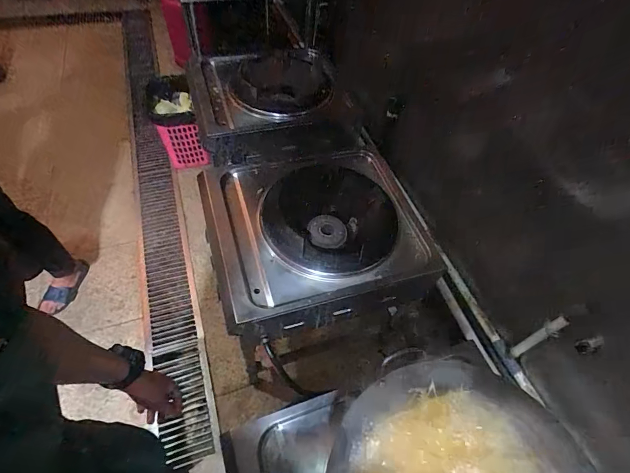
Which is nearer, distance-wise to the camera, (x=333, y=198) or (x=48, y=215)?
(x=333, y=198)

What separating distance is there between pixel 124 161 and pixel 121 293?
85.5 centimetres

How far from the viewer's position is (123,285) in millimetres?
1444

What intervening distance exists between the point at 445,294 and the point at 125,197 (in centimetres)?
154.3

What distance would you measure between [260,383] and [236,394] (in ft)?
0.302

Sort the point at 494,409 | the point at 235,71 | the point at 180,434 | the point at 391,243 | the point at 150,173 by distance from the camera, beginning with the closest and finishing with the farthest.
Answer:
1. the point at 494,409
2. the point at 391,243
3. the point at 180,434
4. the point at 235,71
5. the point at 150,173

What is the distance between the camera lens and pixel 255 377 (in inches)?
50.46

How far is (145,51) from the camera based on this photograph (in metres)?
2.359

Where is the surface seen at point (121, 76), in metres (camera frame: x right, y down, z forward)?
(-1.189, -0.980, 2.167)

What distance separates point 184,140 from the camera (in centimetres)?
168.2

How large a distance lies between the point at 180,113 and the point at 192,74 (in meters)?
0.264

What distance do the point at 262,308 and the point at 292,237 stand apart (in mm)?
195

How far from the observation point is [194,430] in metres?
1.182

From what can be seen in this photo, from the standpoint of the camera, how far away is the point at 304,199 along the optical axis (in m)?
1.083

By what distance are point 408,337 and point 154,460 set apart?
3.232ft

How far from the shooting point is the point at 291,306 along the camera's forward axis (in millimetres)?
839

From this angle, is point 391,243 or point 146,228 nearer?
point 391,243

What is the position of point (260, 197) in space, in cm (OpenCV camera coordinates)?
(-16.9, -12.1, 109.6)

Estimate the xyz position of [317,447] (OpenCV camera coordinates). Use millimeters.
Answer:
(4, 413, 696)

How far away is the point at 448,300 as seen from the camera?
1.193 meters

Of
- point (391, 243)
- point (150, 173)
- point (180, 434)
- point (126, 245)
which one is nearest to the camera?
point (391, 243)

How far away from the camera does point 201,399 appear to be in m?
1.246

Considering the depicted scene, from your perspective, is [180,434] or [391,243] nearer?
[391,243]
